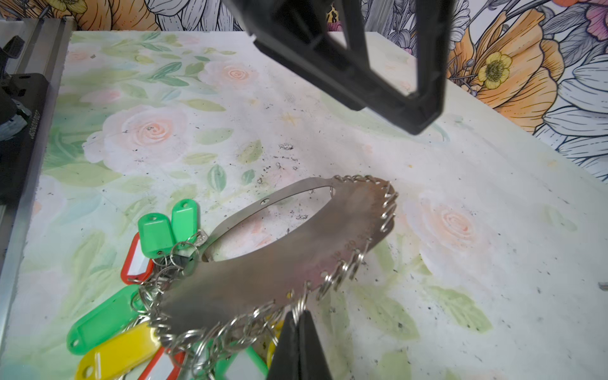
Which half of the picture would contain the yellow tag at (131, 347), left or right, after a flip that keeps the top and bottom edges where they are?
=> right
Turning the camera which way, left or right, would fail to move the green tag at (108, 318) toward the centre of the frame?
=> right
